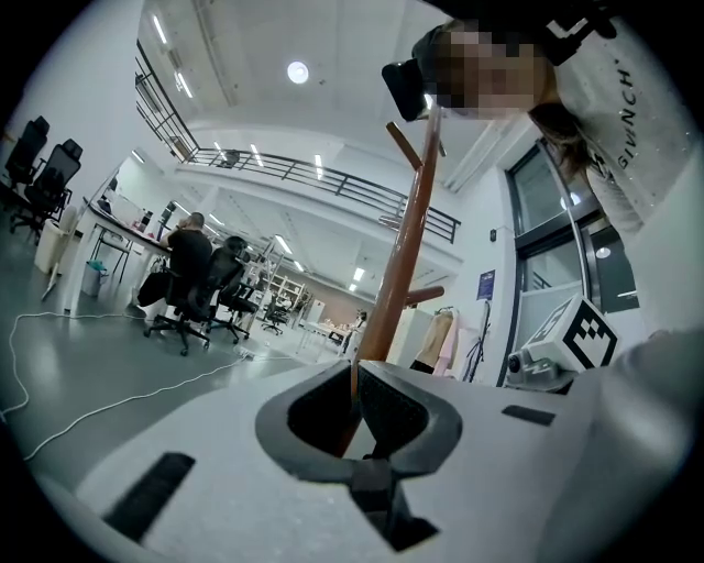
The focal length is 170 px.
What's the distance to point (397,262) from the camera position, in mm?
181 millimetres.

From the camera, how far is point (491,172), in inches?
96.0 inches.

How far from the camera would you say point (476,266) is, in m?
2.342 metres.

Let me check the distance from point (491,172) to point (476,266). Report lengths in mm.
2155 millimetres.

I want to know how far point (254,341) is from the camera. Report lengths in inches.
97.1 inches.

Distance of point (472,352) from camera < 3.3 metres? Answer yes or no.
Yes.

